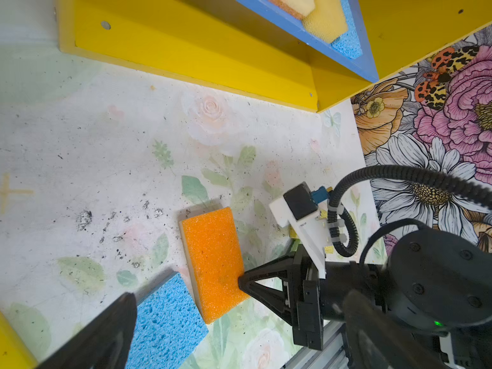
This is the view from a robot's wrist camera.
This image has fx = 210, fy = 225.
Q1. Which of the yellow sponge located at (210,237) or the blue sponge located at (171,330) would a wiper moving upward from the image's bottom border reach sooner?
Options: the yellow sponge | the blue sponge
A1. the blue sponge

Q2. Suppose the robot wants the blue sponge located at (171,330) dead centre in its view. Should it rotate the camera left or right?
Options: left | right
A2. left

